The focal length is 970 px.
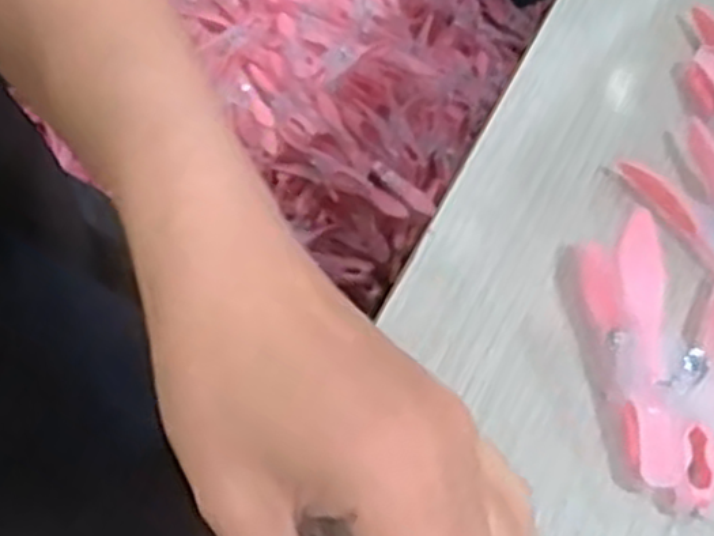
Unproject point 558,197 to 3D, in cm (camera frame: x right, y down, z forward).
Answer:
(6.9, -2.6, 35.7)

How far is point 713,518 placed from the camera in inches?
12.66

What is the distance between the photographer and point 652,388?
12.59 inches

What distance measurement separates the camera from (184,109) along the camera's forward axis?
0.933 feet

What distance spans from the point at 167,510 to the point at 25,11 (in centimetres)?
28.0

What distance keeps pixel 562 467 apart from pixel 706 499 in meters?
0.040

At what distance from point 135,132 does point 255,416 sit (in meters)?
0.090

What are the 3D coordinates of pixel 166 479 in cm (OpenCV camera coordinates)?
(-9.7, 10.5, 49.9)

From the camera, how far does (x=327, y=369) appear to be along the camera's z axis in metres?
0.239

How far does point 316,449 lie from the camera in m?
0.231

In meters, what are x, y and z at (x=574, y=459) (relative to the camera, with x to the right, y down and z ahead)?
(0.064, 0.056, 0.324)

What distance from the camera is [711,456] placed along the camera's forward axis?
0.322 metres

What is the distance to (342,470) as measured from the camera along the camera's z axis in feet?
0.750

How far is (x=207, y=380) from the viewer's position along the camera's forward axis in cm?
25.0

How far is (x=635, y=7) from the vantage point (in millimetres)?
407
